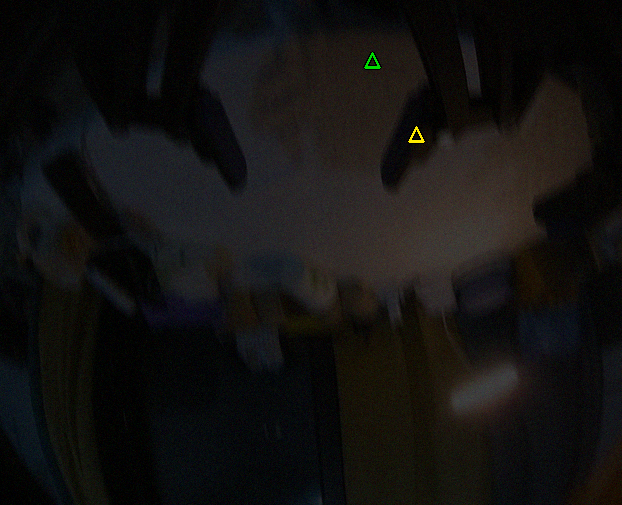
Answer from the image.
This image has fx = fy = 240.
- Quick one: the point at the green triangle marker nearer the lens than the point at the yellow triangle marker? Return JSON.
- {"estimate": false}
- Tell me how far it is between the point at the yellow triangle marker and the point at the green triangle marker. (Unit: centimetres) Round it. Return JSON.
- {"estimate_cm": 13}
